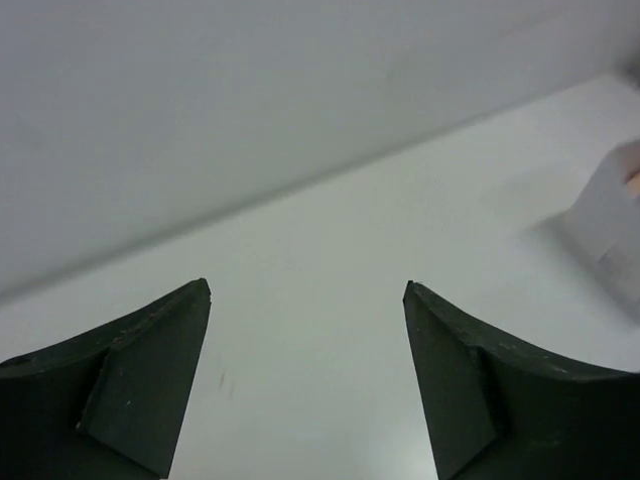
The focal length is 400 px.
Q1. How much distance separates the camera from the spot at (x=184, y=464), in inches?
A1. about 15.3in

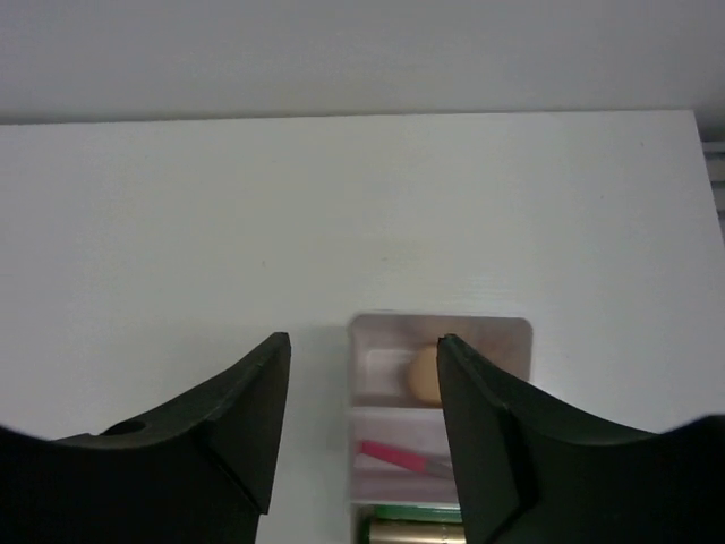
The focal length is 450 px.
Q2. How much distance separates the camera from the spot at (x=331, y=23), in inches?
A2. about 12.5in

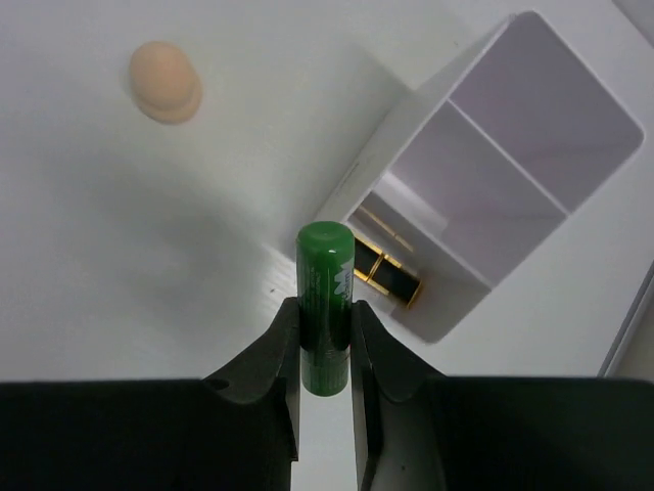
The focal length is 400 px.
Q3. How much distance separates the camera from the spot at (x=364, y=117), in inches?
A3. about 11.6in

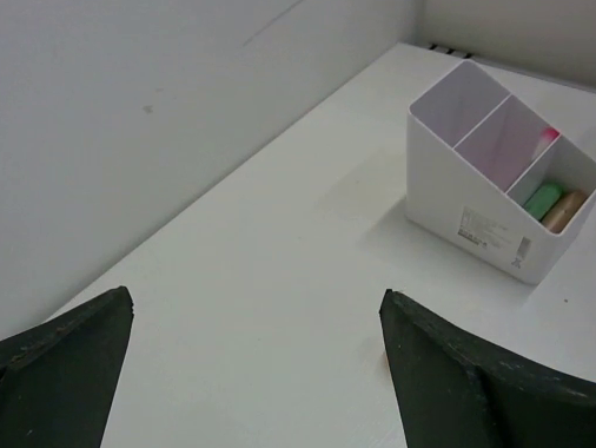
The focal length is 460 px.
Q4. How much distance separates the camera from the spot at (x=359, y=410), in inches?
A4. about 14.4in

